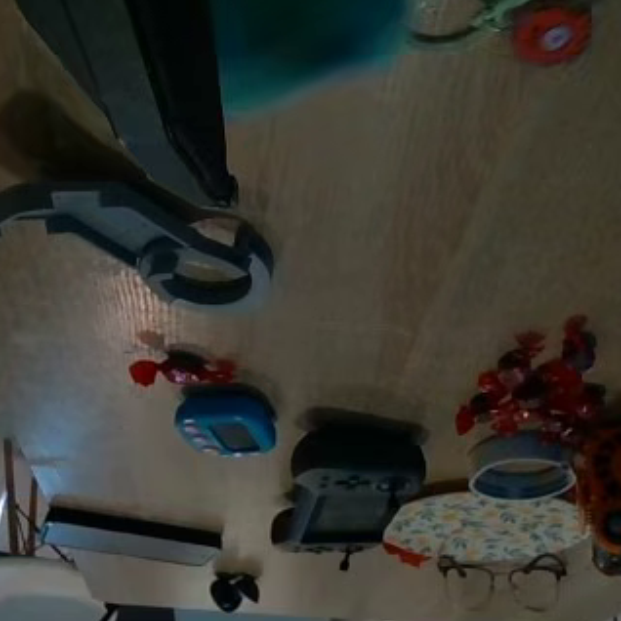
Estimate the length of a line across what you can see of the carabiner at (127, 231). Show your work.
Real size ~ 12.1 cm
Edge pixels: (5, 189), (267, 279)
Size in pixels = sqrt((267 - 5)**2 + (279 - 189)**2) = 277 px
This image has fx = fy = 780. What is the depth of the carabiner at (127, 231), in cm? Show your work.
Depth = focal length * real size / size in pixels = 780 * 12.1 / 277 = 34.1 cm
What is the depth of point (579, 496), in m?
0.49
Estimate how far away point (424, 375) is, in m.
0.46
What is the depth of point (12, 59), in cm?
27.0
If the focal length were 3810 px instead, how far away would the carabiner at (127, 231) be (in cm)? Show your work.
Depth = focal length * real size / size in pixels = 3810 * 12.1 / 277 = 166.4 cm
